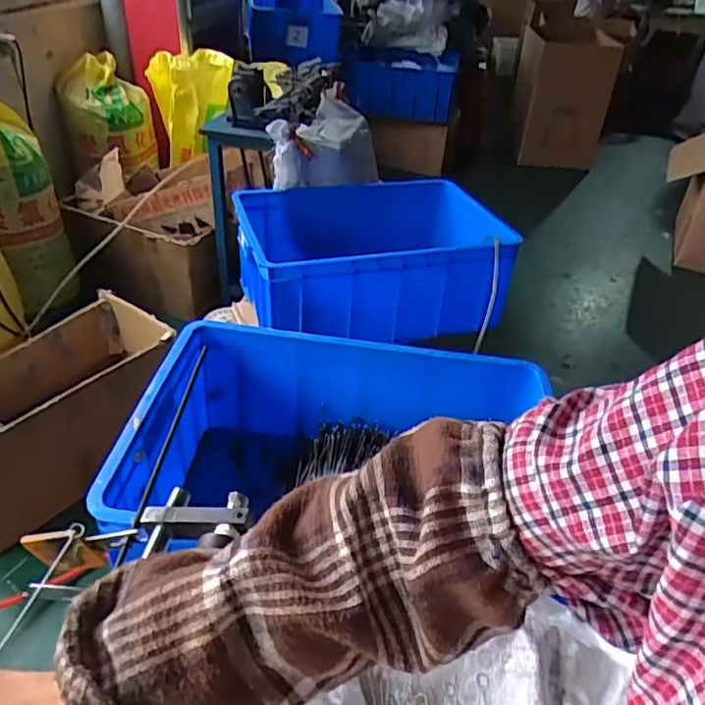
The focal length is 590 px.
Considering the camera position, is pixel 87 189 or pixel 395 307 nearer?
pixel 395 307

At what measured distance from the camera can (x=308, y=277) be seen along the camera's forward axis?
1.19m

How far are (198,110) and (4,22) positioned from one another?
583 millimetres

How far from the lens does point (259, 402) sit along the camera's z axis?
1073mm

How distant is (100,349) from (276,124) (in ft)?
2.32

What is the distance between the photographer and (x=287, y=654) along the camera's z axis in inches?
12.93

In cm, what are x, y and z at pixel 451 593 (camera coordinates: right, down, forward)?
(5.3, 12.9, 31.5)

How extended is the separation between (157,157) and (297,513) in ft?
6.79

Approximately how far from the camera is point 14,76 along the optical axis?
1734 mm

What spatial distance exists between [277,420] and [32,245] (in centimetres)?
97.6

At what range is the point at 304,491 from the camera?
0.38m

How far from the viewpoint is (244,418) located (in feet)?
3.59

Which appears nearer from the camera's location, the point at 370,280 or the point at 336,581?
the point at 336,581

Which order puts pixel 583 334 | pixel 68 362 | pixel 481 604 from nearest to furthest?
pixel 481 604 < pixel 68 362 < pixel 583 334

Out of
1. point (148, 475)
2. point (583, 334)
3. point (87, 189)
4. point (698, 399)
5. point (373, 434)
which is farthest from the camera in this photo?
point (583, 334)

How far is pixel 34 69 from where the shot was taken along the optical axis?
6.237 ft

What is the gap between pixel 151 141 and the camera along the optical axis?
6.922 ft

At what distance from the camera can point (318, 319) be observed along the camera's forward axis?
129.3 cm

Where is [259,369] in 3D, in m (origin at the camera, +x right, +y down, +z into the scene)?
(-0.162, 0.030, 1.034)

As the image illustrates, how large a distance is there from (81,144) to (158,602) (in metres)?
2.11

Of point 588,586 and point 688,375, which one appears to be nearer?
point 688,375

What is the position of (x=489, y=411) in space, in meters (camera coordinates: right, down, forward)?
(0.251, 0.109, 1.084)

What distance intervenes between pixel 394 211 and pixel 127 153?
110.6cm
